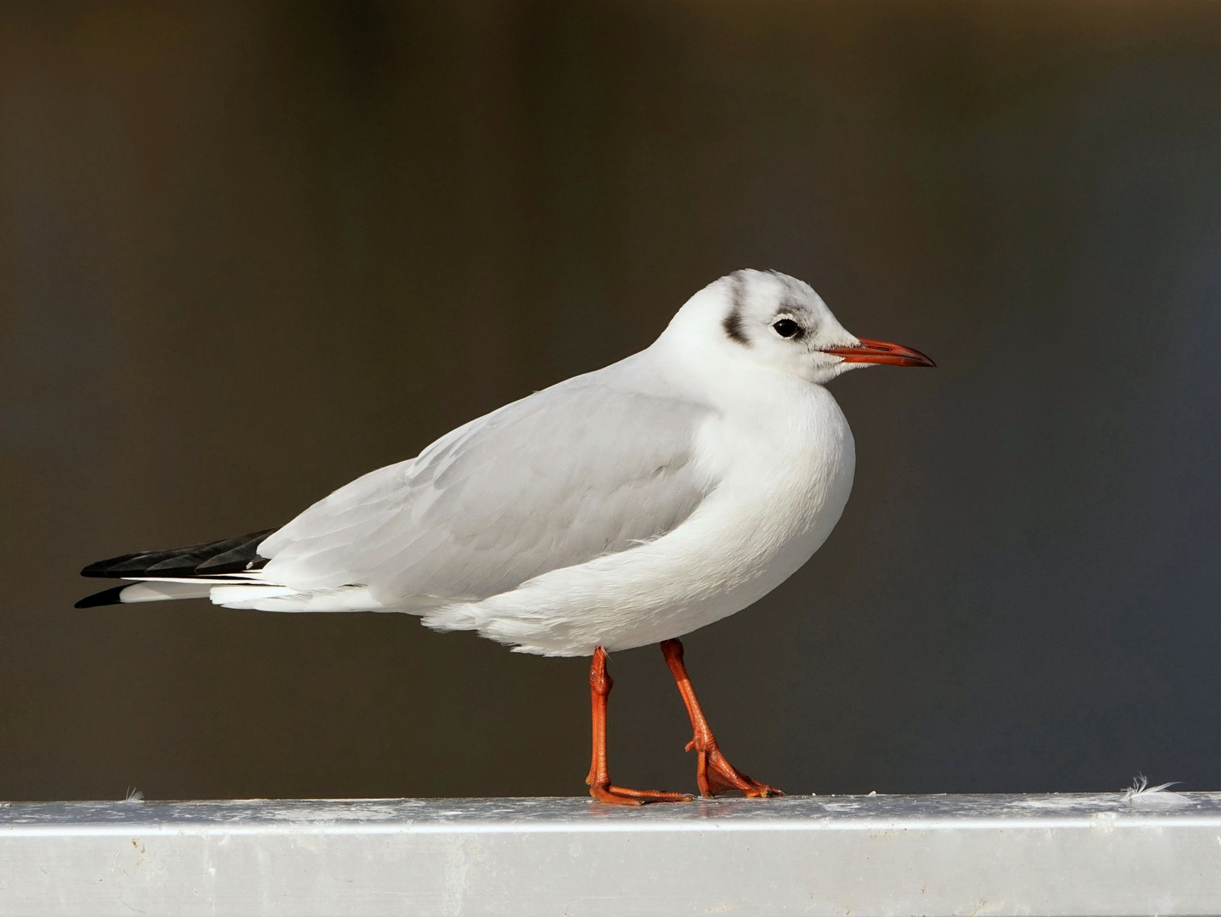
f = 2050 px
The image puts the black-headed gull at a depth of 80.1cm.
The range from the camera to point column 737, row 377 is 80.8cm.
The depth of point column 644, row 449 is 79.2cm.
Point column 647, row 532 is at a depth of 78.5cm.
Point column 745, row 481 lies at roughly 77.2cm from the camera.
